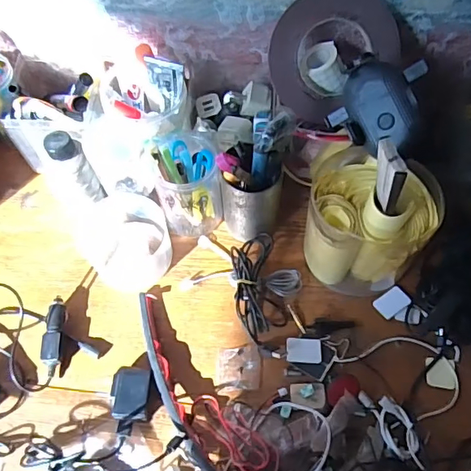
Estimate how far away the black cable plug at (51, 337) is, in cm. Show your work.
Edges: (58, 296), (48, 377)
Actual span ≈ 8.9 cm
Apparent span = √((58 − 48)² + (377 − 296)²) = 82 px
Focal length ≈ 490 px
Depth = focal length × actual span ÷ apparent span = 490 × 8.9 ÷ 82 = 53.2 cm
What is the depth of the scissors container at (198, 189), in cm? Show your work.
Edges: (184, 132), (194, 237)
Actual span ≈ 12.2 cm
Apparent span = √((194 − 184)² + (237 − 132)²) = 105 px
Depth = focal length × actual span ÷ apparent span = 490 × 12.2 ÷ 105 = 56.9 cm
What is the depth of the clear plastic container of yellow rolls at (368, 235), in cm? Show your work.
Edges: (359, 146), (359, 297)
Actual span ≈ 16.5 cm
Apparent span = 297 − 146 = 151 px
Depth = focal length × actual span ÷ apparent span = 490 × 16.5 ÷ 151 = 53.5 cm
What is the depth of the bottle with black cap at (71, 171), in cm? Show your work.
Edges: (52, 132), (89, 201)
Actual span ≈ 9.0 cm
Apparent span = √((89 − 52)² + (201 − 132)²) = 78 px
Depth = focal length × actual span ÷ apparent span = 490 × 9.0 ÷ 78 = 56.5 cm
